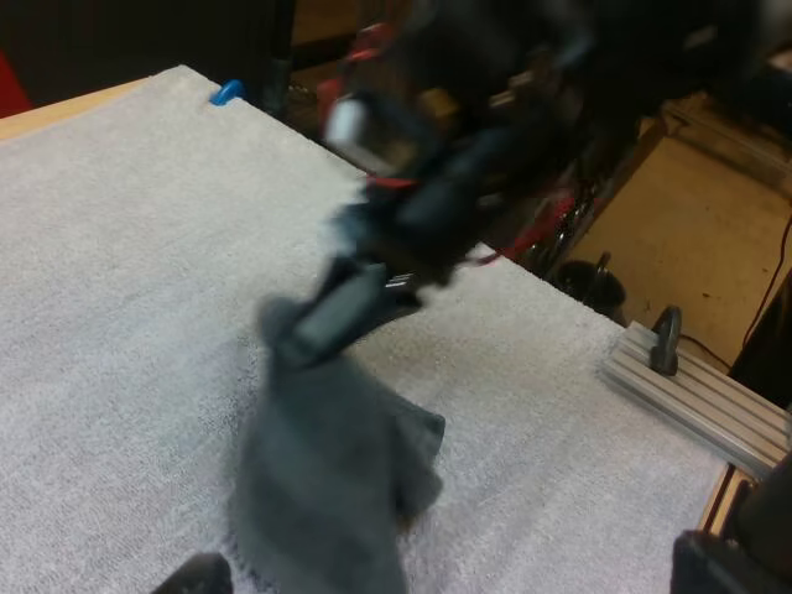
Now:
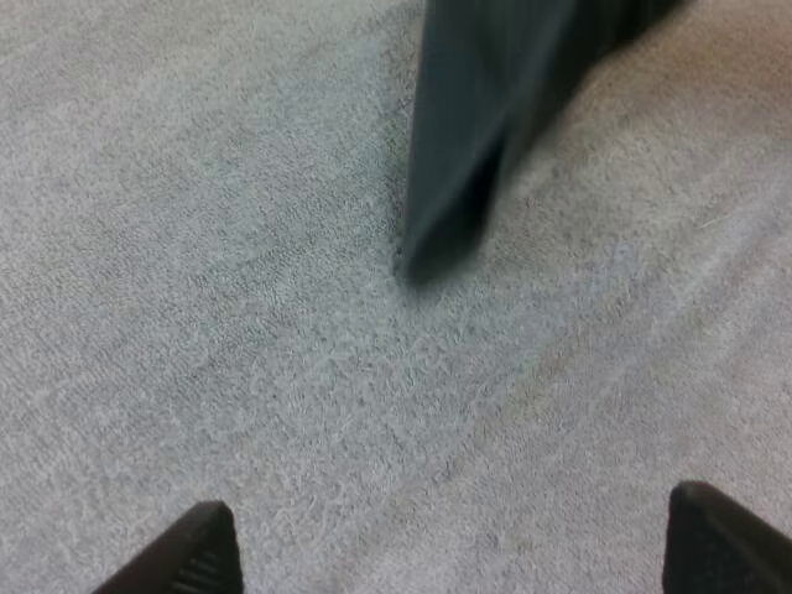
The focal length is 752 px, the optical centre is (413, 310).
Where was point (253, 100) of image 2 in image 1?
[98, 430]
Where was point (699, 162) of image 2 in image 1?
[475, 451]
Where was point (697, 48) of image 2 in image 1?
[471, 359]
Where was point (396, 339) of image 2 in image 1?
out of view
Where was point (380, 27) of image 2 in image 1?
[212, 360]
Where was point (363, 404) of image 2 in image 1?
out of view
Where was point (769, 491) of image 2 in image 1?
out of view
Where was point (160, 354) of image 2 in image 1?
out of view
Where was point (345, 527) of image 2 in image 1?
out of view
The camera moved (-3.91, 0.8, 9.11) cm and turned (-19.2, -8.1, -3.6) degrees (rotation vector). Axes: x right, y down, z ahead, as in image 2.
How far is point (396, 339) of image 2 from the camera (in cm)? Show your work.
Same point in image 1: out of view, so can't triangulate
Estimated depth ≈ 31.5 cm
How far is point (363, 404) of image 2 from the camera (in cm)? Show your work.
Same point in image 1: out of view, so can't triangulate
Estimated depth ≈ 30.0 cm
